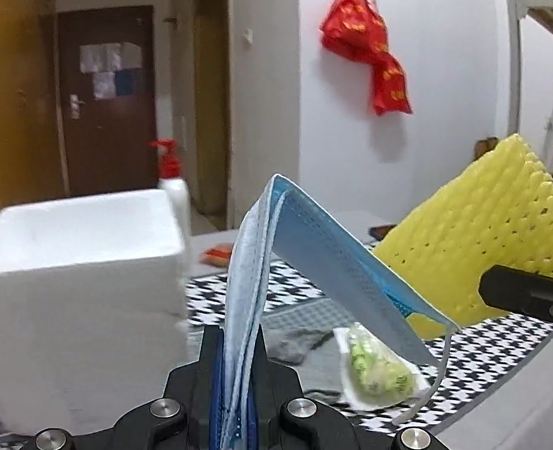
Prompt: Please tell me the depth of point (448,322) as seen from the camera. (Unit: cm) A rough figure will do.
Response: 14 centimeters

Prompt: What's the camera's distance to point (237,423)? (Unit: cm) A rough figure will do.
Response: 8 centimeters

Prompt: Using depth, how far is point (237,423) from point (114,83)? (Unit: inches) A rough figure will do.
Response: 157 inches

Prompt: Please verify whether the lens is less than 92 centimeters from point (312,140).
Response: Nope

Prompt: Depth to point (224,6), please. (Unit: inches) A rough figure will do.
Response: 88 inches

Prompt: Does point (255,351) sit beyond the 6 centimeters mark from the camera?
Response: Yep

